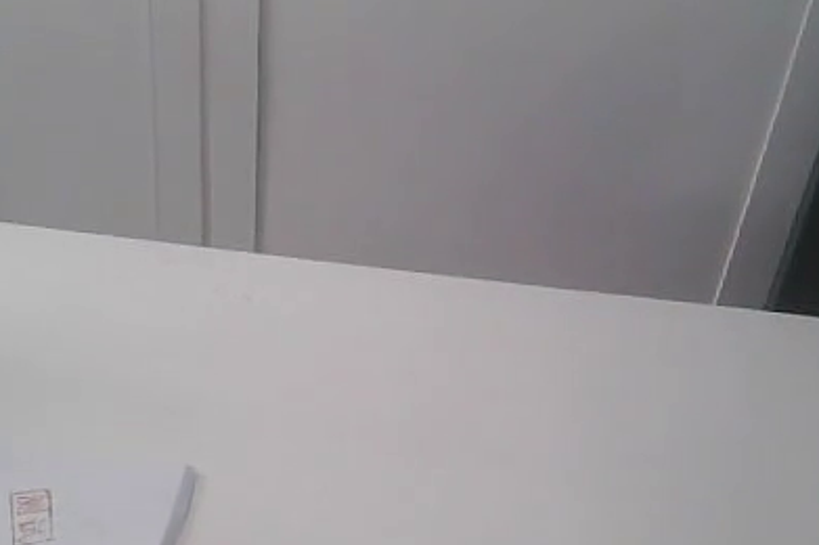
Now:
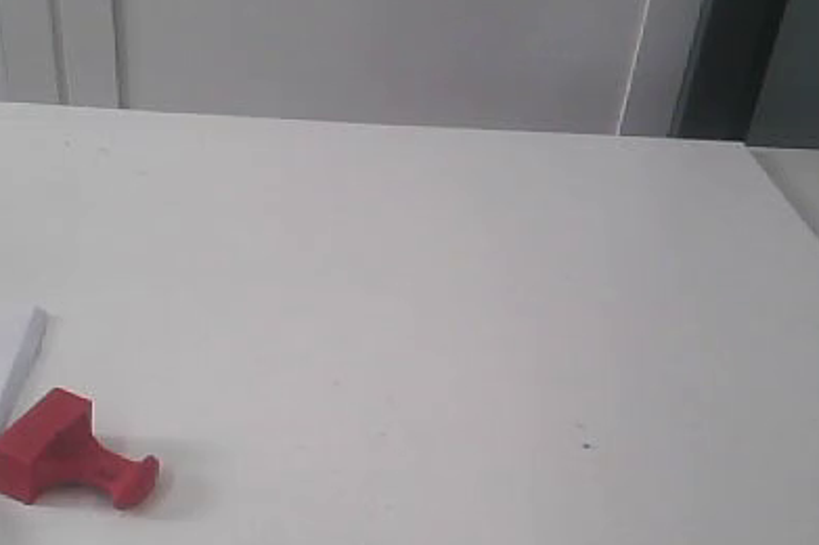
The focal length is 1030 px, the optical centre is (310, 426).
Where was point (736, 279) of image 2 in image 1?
[816, 476]
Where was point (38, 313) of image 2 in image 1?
[188, 473]
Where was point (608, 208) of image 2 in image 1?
[702, 388]
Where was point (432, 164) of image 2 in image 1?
[541, 329]
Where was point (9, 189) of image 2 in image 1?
[166, 338]
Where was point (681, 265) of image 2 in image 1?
[765, 456]
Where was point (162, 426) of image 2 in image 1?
out of view
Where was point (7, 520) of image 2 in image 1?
out of view
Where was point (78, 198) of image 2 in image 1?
[224, 350]
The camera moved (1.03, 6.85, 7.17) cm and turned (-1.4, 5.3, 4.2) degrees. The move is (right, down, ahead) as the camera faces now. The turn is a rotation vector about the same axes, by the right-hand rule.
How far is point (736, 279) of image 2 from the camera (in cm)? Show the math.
Match in image 1: (816, 476)
Lens distortion: small
Without the rotation = (816, 476) rotated by (1.4, -5.3, -4.2) degrees = (704, 417)
Parallax in y = 417 − 279 = 138 px
Pixels from centre = 417 − 426 = -9 px
Depth = (focal length × move down − pixels from centre × move ahead) ÷ parallax = (1030 × 6.85 − (-9) × 7.17) ÷ 138 = (7055.5 − (-64.53)) ÷ 138 = 7120.03 ÷ 138 = 51.6 cm
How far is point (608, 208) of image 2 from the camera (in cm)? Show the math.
Match in image 1: (702, 388)
Lens distortion: small
Without the rotation = (702, 388) rotated by (1.4, -5.3, -4.2) degrees = (592, 340)
Parallax in y = 340 − 208 = 132 px
Pixels from centre = 340 − 426 = -86 px
Depth = (focal length × move down − pixels from centre × move ahead) ÷ parallax = (1030 × 6.85 − (-86) × 7.17) ÷ 132 = (7055.5 − (-616.62)) ÷ 132 = 7672.12 ÷ 132 = 58.1 cm
